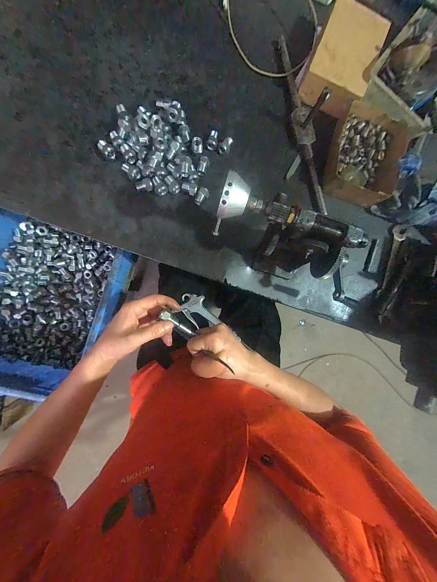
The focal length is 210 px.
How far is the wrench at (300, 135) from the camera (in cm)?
40.2
